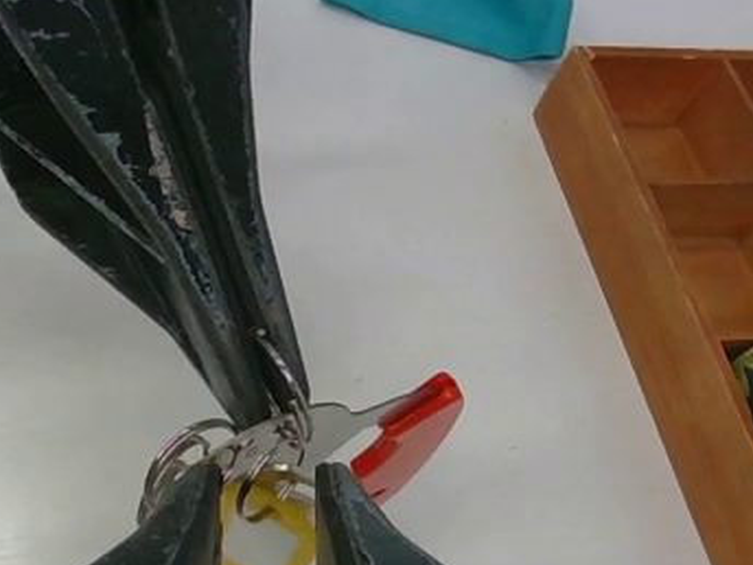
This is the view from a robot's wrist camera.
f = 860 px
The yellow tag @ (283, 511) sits 0.8in from the gripper's fingertips.
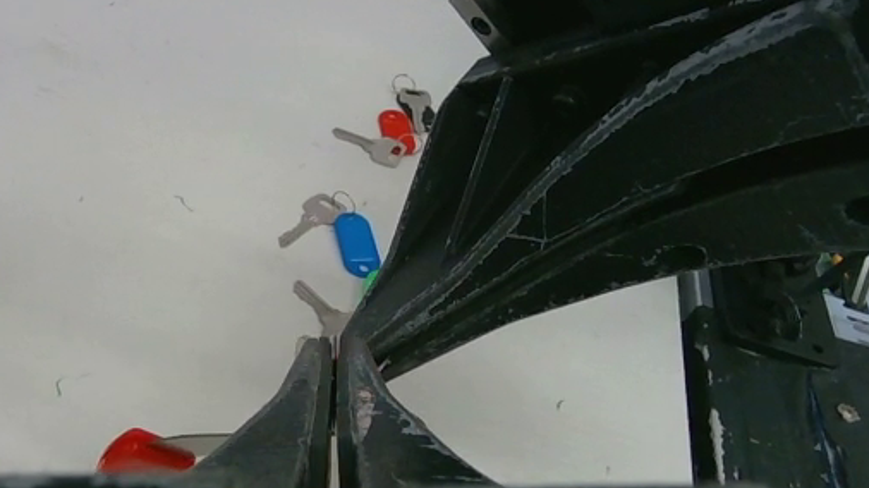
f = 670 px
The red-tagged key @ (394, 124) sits 13.8in from the gripper's fingertips.
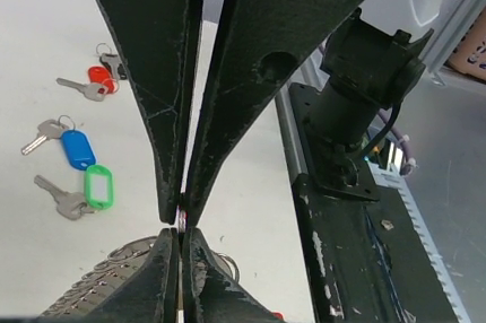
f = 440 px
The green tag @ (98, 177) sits 8.7in from the gripper's fingertips.
